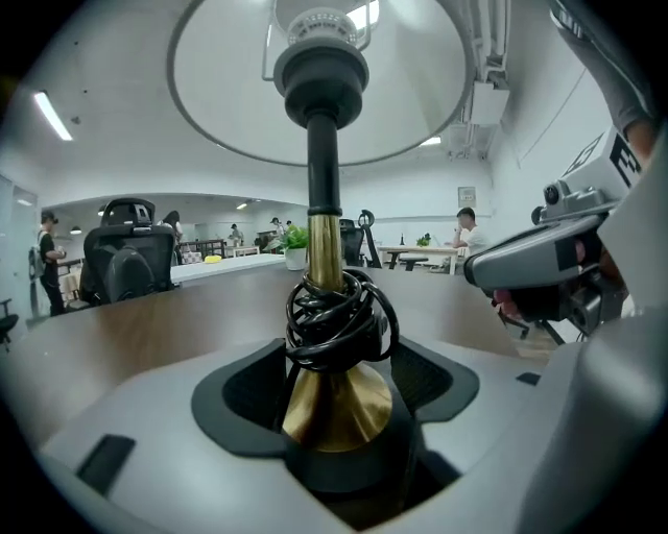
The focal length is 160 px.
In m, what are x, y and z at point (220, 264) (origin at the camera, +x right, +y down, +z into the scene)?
(-0.778, 0.001, 0.930)

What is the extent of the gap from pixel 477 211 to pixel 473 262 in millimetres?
4932

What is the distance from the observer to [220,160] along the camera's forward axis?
2.848 metres

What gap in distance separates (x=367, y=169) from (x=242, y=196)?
12.156ft

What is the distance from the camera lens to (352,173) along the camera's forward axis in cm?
466.6

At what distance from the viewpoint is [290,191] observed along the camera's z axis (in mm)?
4695

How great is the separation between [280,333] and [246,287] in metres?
0.301

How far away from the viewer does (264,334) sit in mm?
234

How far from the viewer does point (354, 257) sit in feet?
6.021

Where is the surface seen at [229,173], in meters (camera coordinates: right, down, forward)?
(-2.616, -2.228, 3.119)

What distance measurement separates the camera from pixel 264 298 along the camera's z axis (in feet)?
1.237

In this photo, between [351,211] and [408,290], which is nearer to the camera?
[408,290]

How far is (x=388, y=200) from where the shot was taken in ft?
14.152

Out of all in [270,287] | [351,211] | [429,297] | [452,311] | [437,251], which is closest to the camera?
[452,311]

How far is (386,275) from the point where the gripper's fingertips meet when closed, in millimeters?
485

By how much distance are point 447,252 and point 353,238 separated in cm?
108.5

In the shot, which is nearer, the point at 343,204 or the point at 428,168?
the point at 428,168

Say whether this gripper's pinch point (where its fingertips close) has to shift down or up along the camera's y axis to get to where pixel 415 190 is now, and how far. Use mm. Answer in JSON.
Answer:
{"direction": "up", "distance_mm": 2114}

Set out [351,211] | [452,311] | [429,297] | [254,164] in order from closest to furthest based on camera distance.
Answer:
[452,311] → [429,297] → [254,164] → [351,211]

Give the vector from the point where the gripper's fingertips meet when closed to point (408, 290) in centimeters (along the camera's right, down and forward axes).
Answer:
(18.8, 1.7, 28.9)

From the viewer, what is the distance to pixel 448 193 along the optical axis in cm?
346.9

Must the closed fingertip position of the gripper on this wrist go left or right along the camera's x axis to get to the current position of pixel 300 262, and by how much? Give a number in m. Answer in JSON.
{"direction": "left", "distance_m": 0.172}

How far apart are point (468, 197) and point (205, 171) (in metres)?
6.462

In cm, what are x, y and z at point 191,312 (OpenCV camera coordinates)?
(-33.1, 11.1, 27.9)

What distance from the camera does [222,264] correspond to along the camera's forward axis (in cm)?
93.0

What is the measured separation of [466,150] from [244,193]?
5.767 m
